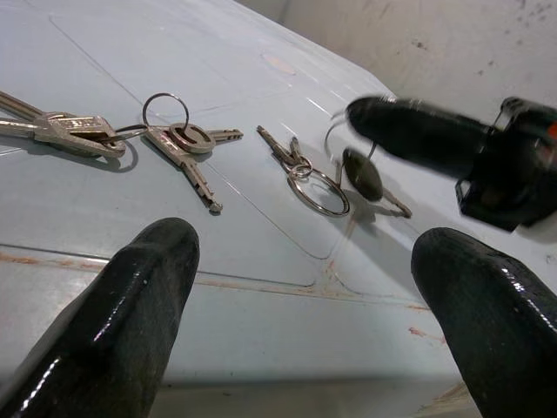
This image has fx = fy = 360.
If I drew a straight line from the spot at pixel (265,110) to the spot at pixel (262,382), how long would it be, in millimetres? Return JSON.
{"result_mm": 210}
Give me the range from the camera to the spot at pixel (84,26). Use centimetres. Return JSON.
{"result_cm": 22}
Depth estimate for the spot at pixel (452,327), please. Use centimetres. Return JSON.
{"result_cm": 8}
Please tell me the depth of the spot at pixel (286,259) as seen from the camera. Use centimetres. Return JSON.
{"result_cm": 14}
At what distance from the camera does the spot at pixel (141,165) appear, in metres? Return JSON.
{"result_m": 0.14}
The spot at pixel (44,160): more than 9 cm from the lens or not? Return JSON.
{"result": true}
